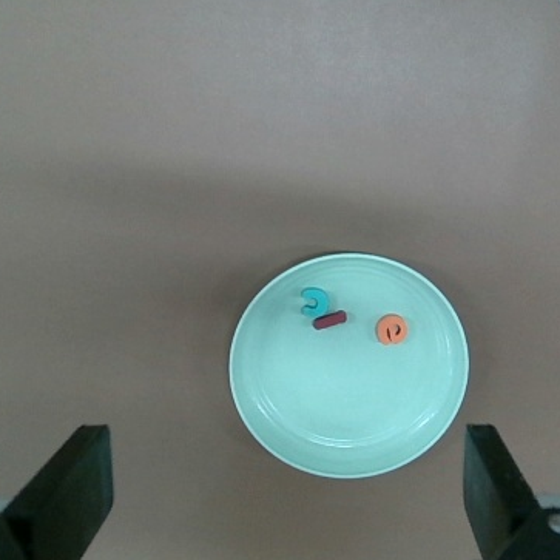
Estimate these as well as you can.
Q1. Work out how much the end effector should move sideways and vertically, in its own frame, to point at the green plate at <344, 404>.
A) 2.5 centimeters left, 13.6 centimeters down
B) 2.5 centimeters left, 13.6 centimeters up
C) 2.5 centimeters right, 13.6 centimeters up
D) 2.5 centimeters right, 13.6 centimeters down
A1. D

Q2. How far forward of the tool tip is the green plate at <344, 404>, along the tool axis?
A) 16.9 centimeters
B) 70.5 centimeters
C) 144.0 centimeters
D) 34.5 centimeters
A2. D

